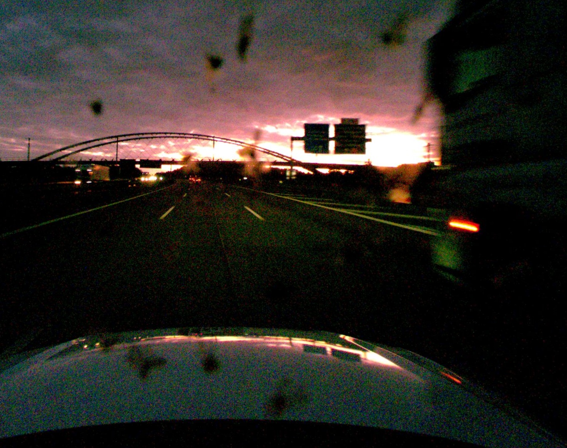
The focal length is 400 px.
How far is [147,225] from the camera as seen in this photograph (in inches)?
496

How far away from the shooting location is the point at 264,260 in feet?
24.7

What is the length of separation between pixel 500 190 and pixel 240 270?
3859mm

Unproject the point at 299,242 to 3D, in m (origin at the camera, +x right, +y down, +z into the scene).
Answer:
(0.32, 0.41, 9.64)

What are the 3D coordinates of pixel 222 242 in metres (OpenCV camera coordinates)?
(-1.42, 0.43, 9.37)

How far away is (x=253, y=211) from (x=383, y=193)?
9.30 metres

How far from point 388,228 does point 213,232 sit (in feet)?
16.2

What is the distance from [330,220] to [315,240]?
15.1 feet

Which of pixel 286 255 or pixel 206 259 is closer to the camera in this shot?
pixel 206 259

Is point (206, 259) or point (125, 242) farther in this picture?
point (125, 242)

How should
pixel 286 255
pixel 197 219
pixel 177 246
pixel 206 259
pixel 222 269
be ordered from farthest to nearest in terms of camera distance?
pixel 197 219, pixel 177 246, pixel 286 255, pixel 206 259, pixel 222 269

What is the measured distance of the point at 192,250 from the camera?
8.47m

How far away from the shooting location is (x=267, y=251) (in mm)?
8312

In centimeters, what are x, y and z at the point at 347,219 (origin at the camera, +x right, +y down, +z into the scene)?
(214, -19, 1478)

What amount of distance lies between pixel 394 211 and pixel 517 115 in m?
14.0

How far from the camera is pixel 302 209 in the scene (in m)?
18.6

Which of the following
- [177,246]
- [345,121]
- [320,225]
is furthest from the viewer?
[345,121]

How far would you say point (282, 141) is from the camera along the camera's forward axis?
6388cm

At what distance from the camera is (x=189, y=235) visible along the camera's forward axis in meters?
10.5

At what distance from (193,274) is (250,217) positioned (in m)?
8.67

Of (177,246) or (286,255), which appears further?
(177,246)

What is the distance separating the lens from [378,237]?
10535 mm

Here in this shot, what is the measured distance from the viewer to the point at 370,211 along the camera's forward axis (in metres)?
18.0
